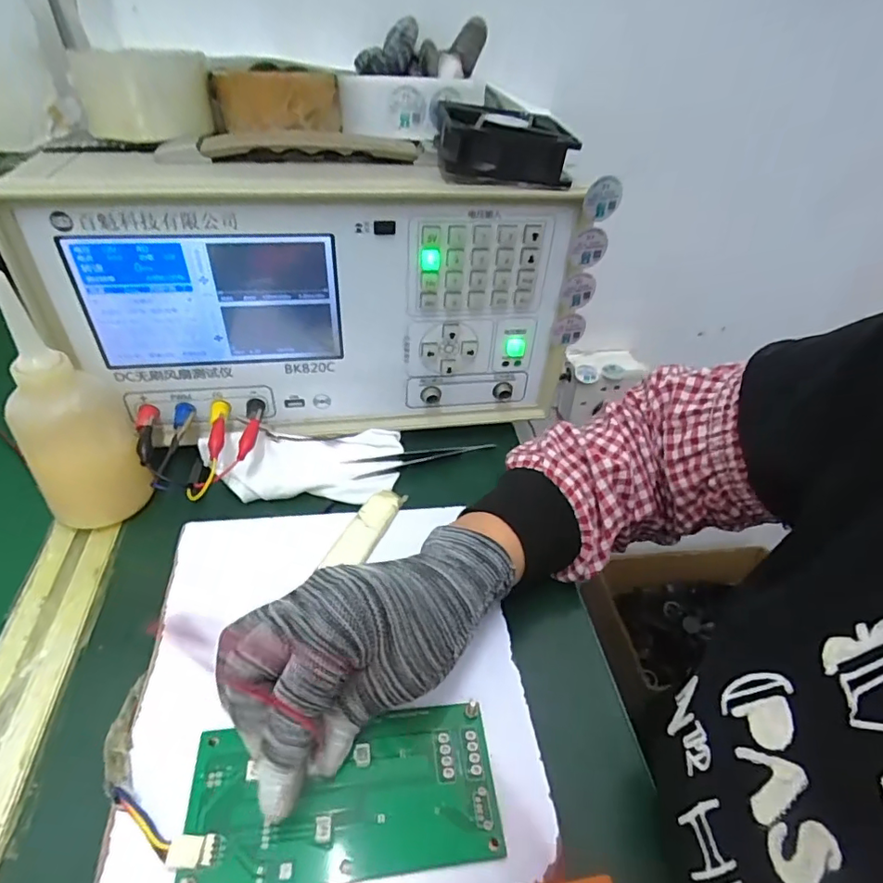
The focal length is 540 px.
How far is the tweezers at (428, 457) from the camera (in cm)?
42.1
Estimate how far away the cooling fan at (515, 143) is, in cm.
34.4
